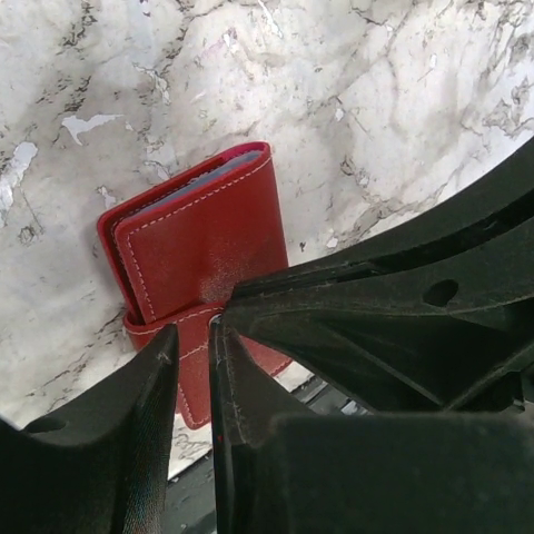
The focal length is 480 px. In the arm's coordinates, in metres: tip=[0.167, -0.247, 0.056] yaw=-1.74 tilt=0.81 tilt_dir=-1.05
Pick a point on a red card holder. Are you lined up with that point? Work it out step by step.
Red card holder: pixel (191, 238)
Going straight down, the gripper lands at: (141, 298)
Gap right in the picture ≈ 0.020 m
Gap up in the picture ≈ 0.019 m
Picture right, in the arm's axes = (cos(yaw), sin(yaw)) = (cos(-1.74), sin(-1.74)) = (-0.168, -0.986)
Picture up, in the arm's axes = (-sin(yaw), cos(yaw)) = (0.986, -0.168)
Move = gap right * picture right + gap up * picture up = 0.020 * (-0.168, -0.986) + 0.019 * (0.986, -0.168) = (0.015, -0.023) m
Target = tip + move = (0.167, -0.247) + (0.015, -0.023) = (0.182, -0.270) m
Distance to move = sqrt(0.015^2 + (-0.023)^2) = 0.027 m
Lined up (within 0.02 m)? 0.027 >= 0.02, so no
